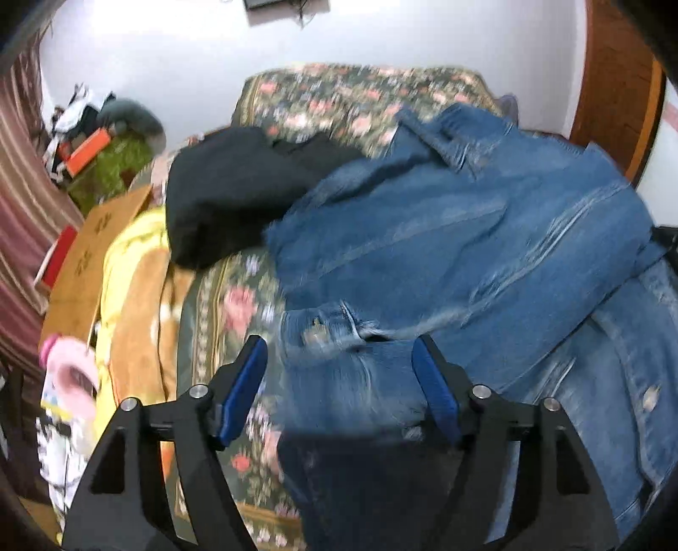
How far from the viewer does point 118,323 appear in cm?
24.0

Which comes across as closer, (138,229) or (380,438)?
(380,438)

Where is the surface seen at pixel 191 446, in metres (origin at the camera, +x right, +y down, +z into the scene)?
(-0.038, 0.044, 0.048)

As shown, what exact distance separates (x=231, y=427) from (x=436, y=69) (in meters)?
0.896

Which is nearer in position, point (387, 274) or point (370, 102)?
point (387, 274)

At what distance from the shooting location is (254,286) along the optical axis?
28.1cm

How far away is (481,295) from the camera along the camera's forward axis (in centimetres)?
15.4

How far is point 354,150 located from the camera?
0.325 metres

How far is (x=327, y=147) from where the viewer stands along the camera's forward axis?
351 mm

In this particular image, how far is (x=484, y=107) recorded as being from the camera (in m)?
0.531

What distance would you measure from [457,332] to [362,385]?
2.69 inches

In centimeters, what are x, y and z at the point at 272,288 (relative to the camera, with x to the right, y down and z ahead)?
(-7.3, 1.7, 27.7)

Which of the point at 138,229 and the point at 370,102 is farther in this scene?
the point at 370,102

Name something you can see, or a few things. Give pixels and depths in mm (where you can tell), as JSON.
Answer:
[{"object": "black garment", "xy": [229, 190], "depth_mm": 266}, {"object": "cardboard box", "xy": [88, 254]}]

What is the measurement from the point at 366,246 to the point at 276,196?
0.389 feet

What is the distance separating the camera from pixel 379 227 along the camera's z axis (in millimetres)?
236

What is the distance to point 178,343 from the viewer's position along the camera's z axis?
255mm

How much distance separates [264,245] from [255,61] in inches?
51.46
